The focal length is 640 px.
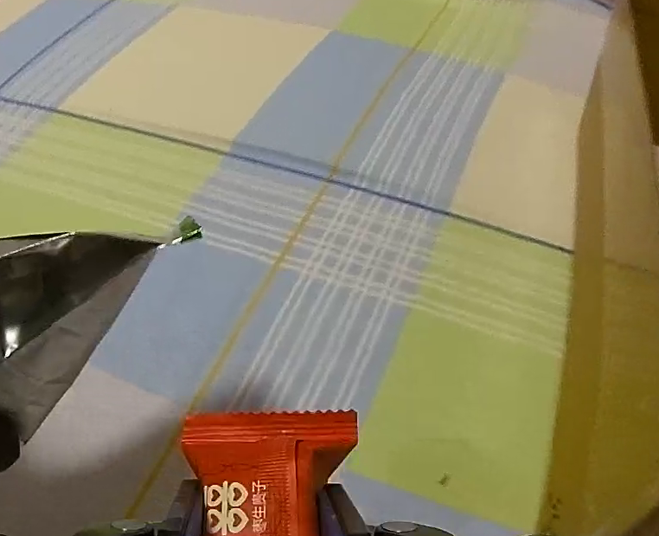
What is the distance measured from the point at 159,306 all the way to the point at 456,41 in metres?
0.329

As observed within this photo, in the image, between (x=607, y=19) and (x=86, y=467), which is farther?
(x=607, y=19)

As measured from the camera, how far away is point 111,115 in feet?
1.380

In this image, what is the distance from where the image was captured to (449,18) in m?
0.520

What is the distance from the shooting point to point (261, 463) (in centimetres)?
12.9

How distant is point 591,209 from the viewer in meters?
0.314

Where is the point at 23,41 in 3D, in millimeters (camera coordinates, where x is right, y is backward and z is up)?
(-258, -496, 205)

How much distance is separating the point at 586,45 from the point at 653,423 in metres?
0.450

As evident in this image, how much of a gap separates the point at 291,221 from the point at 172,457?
0.150 m

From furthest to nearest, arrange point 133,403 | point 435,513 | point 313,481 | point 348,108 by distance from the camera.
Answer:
point 348,108, point 133,403, point 435,513, point 313,481

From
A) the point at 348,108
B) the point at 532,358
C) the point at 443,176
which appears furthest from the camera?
the point at 348,108

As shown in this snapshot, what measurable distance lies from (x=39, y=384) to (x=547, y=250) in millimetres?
279

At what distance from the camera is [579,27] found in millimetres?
530

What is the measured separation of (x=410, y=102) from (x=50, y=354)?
331mm

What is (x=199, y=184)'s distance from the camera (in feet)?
1.232

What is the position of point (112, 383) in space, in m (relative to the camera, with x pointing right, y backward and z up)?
(-0.100, -0.284, -0.052)

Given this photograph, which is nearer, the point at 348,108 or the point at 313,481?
the point at 313,481

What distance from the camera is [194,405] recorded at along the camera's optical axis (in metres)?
0.279

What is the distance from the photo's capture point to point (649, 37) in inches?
13.64

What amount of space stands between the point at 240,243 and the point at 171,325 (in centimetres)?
6.3

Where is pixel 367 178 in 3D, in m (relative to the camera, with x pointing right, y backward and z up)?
(0.023, -0.382, 0.053)

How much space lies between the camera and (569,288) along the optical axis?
333mm
